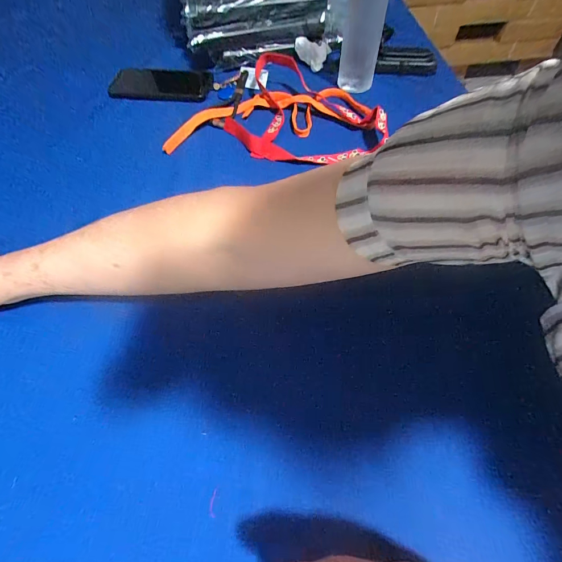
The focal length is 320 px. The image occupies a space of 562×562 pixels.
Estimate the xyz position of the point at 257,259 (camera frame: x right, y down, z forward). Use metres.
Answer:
(-0.018, -0.017, 0.253)

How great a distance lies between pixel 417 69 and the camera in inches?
22.26

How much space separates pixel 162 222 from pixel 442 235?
0.196 meters

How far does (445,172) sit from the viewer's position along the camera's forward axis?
175 mm

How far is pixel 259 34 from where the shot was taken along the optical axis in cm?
56.6

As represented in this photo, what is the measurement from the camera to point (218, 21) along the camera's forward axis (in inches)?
21.53

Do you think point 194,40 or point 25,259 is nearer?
point 25,259

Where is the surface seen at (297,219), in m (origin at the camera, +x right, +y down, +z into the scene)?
(0.012, -0.043, 0.227)

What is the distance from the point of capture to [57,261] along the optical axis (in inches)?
10.92

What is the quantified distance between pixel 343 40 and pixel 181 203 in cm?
57.4

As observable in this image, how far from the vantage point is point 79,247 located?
270mm

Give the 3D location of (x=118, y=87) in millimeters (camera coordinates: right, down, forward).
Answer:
(-267, -318, 533)

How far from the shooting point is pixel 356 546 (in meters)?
0.233

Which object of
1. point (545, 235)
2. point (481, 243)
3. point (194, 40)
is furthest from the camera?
point (194, 40)

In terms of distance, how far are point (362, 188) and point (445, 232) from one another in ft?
0.184

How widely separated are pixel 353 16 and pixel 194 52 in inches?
11.30

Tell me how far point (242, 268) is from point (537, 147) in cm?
19.3

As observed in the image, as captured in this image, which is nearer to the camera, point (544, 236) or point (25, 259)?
point (544, 236)

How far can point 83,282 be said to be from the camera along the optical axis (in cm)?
28.6

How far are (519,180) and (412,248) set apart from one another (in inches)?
2.58

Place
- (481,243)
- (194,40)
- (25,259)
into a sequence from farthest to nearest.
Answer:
1. (194,40)
2. (25,259)
3. (481,243)

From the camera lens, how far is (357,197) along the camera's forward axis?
0.671 feet

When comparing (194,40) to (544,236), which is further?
(194,40)
